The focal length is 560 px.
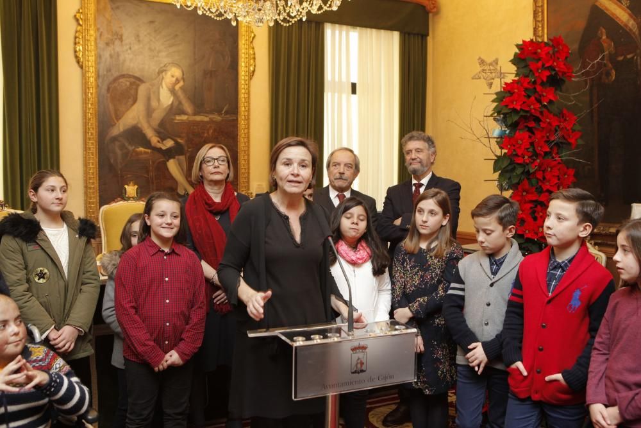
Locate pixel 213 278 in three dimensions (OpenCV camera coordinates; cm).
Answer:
(-57, 34, 298)

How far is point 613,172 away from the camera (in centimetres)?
520

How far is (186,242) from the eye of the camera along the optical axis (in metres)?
2.97

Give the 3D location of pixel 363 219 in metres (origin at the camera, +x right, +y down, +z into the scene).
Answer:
(0.23, 0.03, 2.93)

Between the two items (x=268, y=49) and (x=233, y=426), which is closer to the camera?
(x=233, y=426)

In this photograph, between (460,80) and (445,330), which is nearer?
(445,330)

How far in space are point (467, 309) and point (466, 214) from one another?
465 cm

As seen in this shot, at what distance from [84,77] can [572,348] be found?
567cm

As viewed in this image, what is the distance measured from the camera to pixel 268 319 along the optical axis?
1976mm

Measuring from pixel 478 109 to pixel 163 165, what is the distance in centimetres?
385

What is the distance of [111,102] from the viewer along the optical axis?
625 centimetres

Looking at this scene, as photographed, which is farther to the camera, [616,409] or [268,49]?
[268,49]

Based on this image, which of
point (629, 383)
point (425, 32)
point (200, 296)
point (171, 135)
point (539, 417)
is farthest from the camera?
point (425, 32)

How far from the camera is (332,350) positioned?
60.2 inches

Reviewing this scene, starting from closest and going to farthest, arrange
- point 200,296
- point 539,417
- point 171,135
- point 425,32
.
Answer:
point 539,417
point 200,296
point 171,135
point 425,32

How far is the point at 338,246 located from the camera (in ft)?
9.55

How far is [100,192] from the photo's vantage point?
6266mm

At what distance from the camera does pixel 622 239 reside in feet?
6.55

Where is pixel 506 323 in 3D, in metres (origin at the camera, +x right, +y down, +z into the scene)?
(0.83, 0.49, 2.48)

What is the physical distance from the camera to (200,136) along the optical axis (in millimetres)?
6629

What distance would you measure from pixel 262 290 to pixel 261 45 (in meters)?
5.48

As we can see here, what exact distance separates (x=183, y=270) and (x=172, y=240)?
0.62 feet

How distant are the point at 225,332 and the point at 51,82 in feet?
13.9
